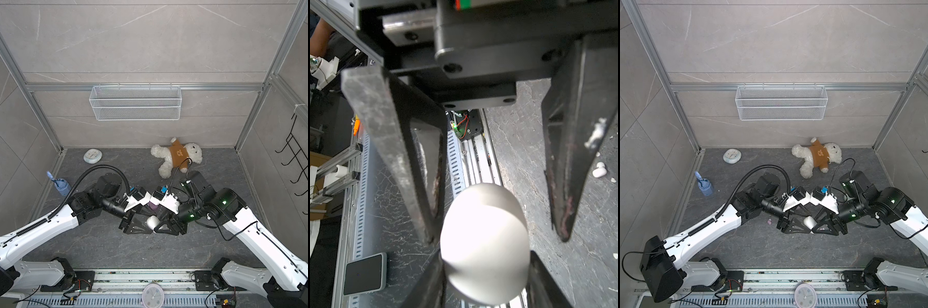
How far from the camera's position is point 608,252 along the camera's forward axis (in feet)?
0.84

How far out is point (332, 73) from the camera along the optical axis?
1.09 metres

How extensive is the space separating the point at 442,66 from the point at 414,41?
0.02 meters

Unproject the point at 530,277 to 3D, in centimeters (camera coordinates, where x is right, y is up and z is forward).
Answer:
(3.0, -5.2, 7.7)

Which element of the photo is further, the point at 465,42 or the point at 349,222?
the point at 349,222

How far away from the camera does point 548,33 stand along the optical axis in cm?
5.8

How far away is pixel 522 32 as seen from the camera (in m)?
0.06

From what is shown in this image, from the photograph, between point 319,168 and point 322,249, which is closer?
point 322,249

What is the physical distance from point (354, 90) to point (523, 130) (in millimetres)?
374

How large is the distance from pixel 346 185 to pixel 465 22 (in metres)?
0.77

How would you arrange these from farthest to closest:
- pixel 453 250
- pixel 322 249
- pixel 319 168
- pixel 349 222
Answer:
pixel 319 168 → pixel 322 249 → pixel 349 222 → pixel 453 250

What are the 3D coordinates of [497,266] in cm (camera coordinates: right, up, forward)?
(1.4, -4.5, 7.4)

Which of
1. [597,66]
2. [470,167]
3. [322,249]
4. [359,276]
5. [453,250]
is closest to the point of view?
[597,66]

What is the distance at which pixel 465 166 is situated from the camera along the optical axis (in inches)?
18.00

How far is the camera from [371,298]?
1.627 ft

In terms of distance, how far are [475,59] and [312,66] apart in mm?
1354

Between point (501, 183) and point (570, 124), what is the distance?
1.107ft

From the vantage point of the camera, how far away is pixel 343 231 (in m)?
0.65

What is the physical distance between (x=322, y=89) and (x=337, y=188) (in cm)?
70.1

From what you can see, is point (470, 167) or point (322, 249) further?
point (322, 249)

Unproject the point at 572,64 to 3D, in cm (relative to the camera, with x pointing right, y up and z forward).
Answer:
(4.0, 3.1, 6.1)

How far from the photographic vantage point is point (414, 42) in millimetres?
83

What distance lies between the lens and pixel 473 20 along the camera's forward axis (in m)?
0.06
